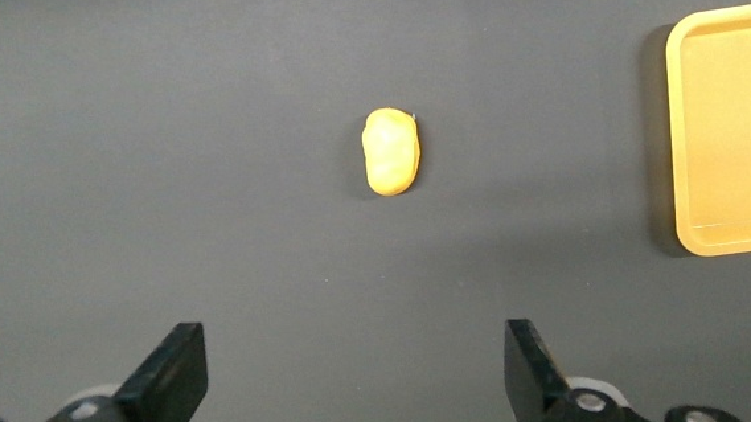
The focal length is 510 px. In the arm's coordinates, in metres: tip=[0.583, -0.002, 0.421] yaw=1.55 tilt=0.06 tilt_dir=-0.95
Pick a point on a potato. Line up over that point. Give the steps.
Potato: at (392, 151)
Where the gripper would land: (398, 173)
Error right in the image ≈ -0.005 m
Error up in the image ≈ 0.024 m
Image right, in the arm's axes = (cos(yaw), sin(yaw)) = (cos(1.55), sin(1.55)) = (0.021, 1.000)
Image up, in the arm's axes = (-sin(yaw), cos(yaw)) = (-1.000, 0.021)
Move = error right × image right + error up × image up = -0.005 × (0.021, 1.000) + 0.024 × (-1.000, 0.021) = (-0.024, -0.004) m
New position = tip + move = (0.583, -0.002) + (-0.024, -0.004) = (0.559, -0.006) m
Length of the move = √((-0.024)² + (-0.004)²) = 0.024 m
Already lined up (within 0.02 m)? 0.024 ≥ 0.02, so no
